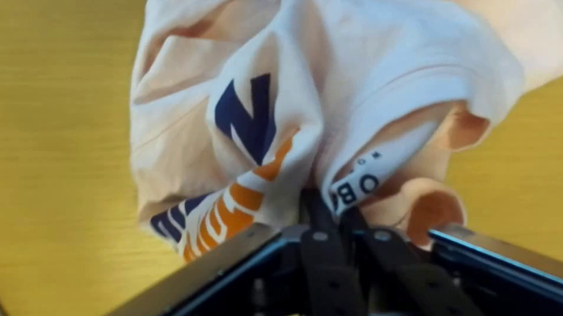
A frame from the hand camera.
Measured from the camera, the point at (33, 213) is 26 cm away.
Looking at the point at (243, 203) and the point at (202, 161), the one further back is the point at (202, 161).
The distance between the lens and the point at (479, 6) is 22 cm.
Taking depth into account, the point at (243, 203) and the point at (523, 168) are 23 cm apart.
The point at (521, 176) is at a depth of 31 cm.
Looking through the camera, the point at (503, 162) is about 30 cm away.
